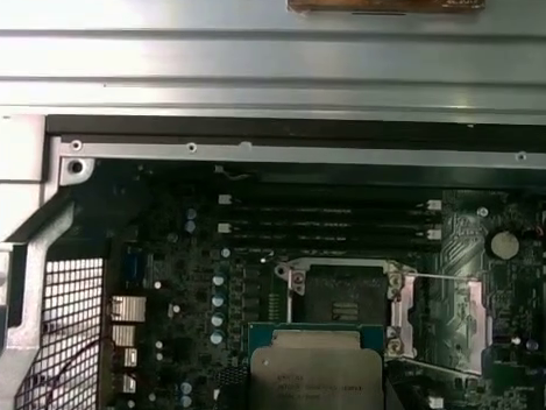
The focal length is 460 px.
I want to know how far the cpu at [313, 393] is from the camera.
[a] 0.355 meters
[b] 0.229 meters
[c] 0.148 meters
c
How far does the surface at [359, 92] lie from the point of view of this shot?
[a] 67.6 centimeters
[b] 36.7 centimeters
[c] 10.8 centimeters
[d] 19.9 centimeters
b
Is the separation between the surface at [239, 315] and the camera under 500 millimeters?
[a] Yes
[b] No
a
